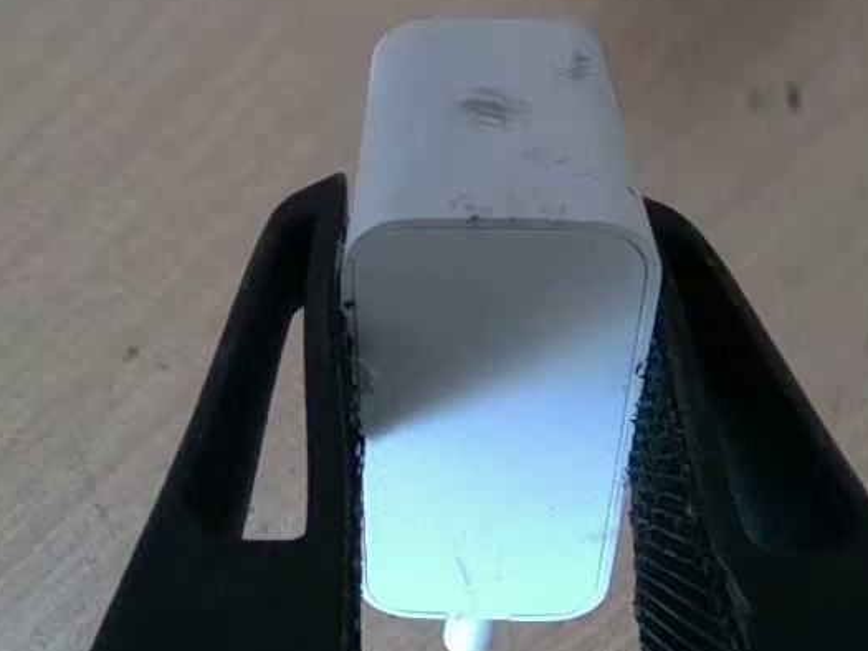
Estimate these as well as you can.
I need the length of the adapter at (496, 319).
Answer:
close to 71 mm
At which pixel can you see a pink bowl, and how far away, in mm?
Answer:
I can't answer that: there isn't a pink bowl in the photo.
